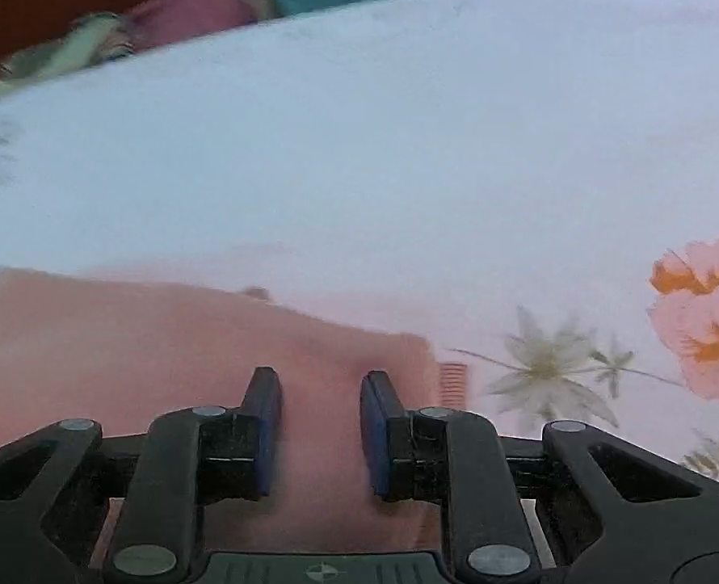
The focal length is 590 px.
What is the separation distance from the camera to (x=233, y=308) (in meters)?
0.160

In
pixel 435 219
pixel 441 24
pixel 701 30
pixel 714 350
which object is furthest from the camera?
pixel 441 24

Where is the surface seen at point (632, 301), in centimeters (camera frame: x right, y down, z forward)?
(7.9, 0.4, 16.2)

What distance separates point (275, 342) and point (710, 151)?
0.173 m

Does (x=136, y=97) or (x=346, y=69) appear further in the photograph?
(x=136, y=97)

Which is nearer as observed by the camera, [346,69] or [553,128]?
[553,128]

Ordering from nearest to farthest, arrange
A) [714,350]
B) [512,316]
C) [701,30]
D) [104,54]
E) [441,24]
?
[714,350] < [512,316] < [701,30] < [441,24] < [104,54]

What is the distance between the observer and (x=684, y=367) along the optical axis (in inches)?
5.67

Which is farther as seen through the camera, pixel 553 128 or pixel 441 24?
pixel 441 24

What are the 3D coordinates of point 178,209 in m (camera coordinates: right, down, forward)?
(-0.075, -0.034, 0.241)

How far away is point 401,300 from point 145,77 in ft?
0.833

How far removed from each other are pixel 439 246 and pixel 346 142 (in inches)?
3.00

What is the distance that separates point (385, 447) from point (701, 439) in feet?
0.287

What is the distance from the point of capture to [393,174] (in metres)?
0.226

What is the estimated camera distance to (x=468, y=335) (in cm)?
16.9

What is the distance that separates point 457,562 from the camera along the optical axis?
0.060 metres

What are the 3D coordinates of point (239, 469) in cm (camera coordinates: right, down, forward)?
(-1.9, 2.8, 9.1)

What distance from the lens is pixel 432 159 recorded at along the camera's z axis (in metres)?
0.226

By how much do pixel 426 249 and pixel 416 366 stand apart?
0.058 metres

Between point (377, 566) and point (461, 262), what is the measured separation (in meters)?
0.138

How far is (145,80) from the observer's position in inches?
13.36

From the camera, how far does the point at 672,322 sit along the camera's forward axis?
15.4cm

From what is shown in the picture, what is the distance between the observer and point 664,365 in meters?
0.146
